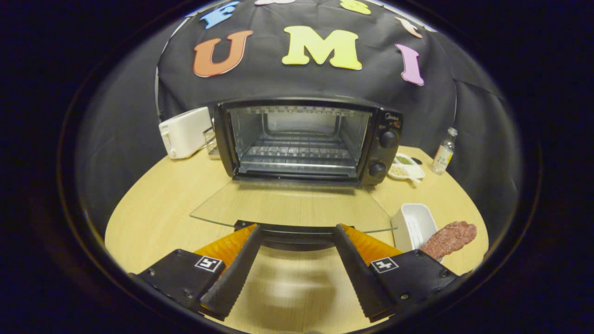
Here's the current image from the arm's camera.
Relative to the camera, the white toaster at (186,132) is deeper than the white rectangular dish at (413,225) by 174 millimeters.
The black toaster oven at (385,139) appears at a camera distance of 232 millimeters.
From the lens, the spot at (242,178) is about 297 millimeters away.
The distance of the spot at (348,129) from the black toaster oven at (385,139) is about 143 millimeters.
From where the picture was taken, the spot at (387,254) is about 76 millimeters away.
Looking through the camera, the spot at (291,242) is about 143 millimeters away.
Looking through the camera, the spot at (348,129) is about 360 millimeters away.
